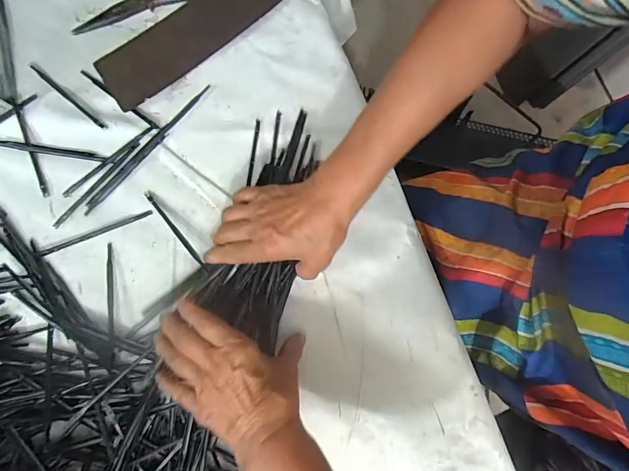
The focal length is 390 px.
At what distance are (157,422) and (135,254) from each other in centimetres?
18.3

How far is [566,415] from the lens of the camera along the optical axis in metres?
0.40

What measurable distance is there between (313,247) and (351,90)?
0.23 metres

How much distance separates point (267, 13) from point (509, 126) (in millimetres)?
729

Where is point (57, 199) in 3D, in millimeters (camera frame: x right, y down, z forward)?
(-303, -43, 459)

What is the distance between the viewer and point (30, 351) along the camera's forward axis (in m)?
0.42

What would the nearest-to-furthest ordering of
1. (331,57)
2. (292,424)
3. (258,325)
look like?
(292,424), (258,325), (331,57)

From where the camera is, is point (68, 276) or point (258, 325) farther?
point (68, 276)

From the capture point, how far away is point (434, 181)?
49.3cm

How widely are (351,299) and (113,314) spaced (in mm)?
263

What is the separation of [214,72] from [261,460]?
1.431 feet

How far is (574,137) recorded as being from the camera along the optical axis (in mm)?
457

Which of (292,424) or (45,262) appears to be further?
(45,262)

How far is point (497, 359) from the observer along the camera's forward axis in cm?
46.2

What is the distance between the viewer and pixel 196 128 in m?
0.48

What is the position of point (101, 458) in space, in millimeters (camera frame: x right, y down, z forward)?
(-213, 222, 388)

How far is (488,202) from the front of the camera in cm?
44.7

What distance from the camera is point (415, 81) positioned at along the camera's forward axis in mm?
322

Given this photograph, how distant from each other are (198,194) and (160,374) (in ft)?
0.66

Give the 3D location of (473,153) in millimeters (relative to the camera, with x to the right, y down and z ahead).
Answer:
(412, -212, 1010)

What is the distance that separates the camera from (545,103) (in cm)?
105.1

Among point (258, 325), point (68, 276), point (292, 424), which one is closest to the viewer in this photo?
point (292, 424)

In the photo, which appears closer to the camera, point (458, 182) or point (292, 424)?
point (292, 424)
